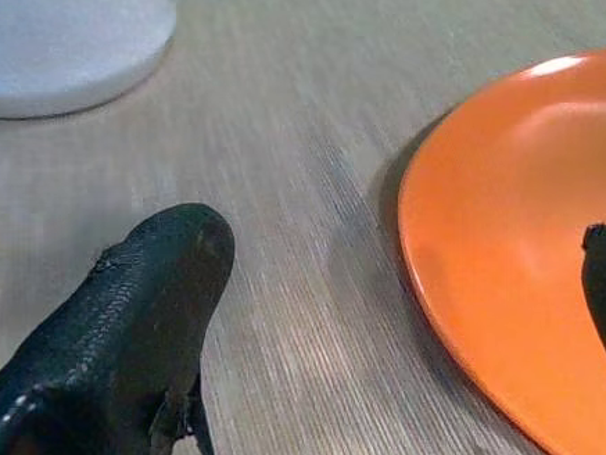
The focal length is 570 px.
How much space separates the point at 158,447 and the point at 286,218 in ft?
0.418

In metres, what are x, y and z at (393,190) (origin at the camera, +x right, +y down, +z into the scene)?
(0.034, -0.014, 0.208)

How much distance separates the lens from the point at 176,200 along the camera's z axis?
205 mm

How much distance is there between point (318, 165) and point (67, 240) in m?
0.090

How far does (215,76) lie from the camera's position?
0.829ft

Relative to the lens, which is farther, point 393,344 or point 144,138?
point 144,138

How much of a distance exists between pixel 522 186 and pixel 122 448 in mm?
177

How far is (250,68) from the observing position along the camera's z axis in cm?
25.8

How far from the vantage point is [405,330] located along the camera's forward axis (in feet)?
0.557

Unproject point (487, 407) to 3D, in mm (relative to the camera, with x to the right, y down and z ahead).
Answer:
(51, 49, 154)

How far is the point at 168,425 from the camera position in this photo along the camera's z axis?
79 mm

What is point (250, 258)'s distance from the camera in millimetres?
188

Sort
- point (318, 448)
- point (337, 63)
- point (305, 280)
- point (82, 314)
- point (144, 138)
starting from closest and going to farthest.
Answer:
point (82, 314)
point (318, 448)
point (305, 280)
point (144, 138)
point (337, 63)

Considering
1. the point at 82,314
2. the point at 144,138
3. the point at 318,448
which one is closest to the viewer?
the point at 82,314

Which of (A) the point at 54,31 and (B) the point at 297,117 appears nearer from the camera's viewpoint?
(A) the point at 54,31

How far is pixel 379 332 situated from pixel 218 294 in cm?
8.3

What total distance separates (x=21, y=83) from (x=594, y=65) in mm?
238

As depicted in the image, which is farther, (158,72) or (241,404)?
(158,72)

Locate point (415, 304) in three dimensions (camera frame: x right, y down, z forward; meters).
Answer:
(0.035, 0.024, 0.175)

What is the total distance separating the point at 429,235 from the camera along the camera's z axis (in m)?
0.183

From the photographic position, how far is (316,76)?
0.255 metres

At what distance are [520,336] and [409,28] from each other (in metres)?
0.185

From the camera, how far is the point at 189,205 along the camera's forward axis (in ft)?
0.320
